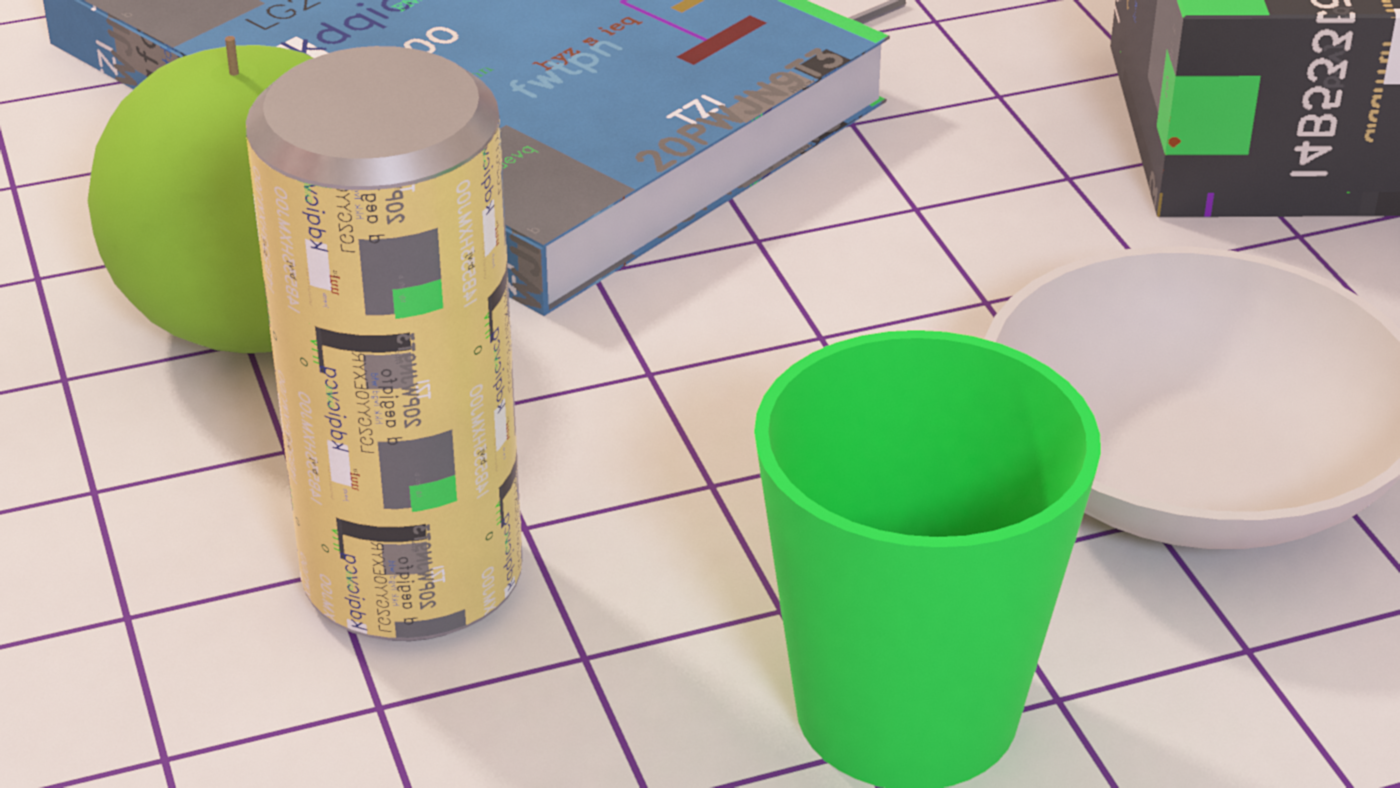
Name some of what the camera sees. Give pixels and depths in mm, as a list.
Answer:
- bowl (1219, 391): 678 mm
- cup (908, 610): 528 mm

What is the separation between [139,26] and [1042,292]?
0.297 metres

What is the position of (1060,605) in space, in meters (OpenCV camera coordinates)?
(0.086, 0.050, 0.619)

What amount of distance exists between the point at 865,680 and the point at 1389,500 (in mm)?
175

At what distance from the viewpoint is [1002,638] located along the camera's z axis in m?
0.540

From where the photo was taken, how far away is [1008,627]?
0.539m

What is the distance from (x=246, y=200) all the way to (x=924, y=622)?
0.717 feet

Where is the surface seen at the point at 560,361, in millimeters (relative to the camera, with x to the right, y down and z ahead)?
(-37, -9, 695)

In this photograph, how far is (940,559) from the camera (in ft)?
1.693

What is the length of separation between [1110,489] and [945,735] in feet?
0.269

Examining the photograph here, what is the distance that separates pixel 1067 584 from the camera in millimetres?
625

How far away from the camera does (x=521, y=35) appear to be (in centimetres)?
78.5

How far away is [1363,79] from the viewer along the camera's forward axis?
72.1 cm

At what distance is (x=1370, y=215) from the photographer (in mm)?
749

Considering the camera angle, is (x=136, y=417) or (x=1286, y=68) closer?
(x=136, y=417)

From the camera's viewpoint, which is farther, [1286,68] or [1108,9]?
[1108,9]

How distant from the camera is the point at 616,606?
2.029 feet

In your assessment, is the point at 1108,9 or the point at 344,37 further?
the point at 1108,9
